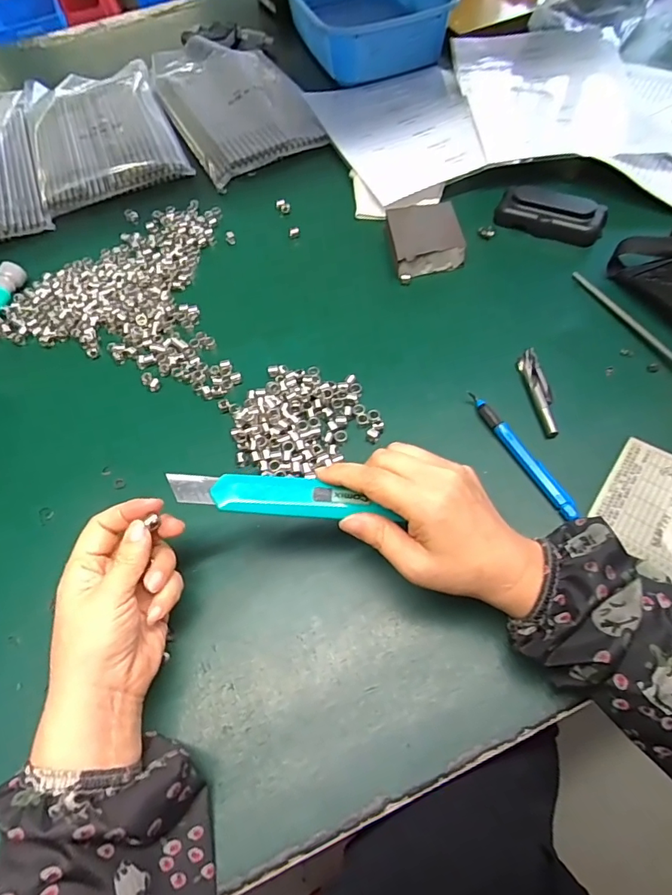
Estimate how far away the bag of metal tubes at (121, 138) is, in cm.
65.1
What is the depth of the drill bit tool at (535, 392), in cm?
39.4
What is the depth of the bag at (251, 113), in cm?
67.1
